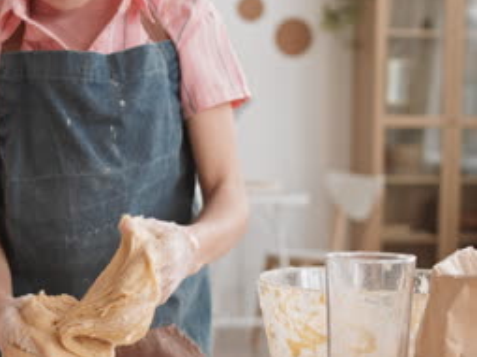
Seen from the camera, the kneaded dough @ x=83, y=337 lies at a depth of 2.02 m.
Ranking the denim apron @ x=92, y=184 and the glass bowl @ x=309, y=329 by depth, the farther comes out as the denim apron.
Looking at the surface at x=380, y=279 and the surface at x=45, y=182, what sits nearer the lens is the surface at x=380, y=279.
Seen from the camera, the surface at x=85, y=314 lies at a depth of 1.99 m.
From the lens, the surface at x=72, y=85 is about 2.35 m away.
